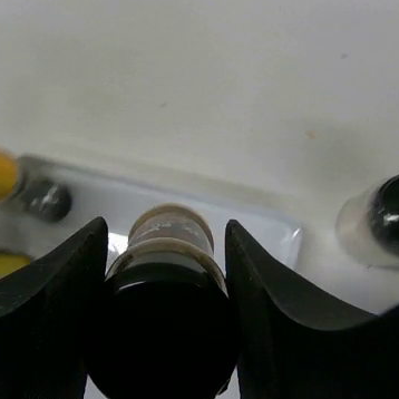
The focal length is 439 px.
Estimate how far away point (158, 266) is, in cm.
10.9
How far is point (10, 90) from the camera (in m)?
0.468
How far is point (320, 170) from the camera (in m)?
0.410
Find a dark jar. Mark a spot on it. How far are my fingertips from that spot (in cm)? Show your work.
Where the fingertips would meet: at (165, 227), depth ≈ 14.9 cm
Dark jar: at (162, 336), depth ≈ 10.4 cm
Ahead = object depth - fingertip depth = 10.4 - 14.9 = -4.5 cm
Right of the fingertips ≈ 0.1 cm
Down from the fingertips ≈ 2.0 cm
Straight-line distance = sqrt(ahead^2 + right^2 + down^2) = sqrt((-4.5)^2 + 0.1^2 + 2.0^2) = 4.9 cm
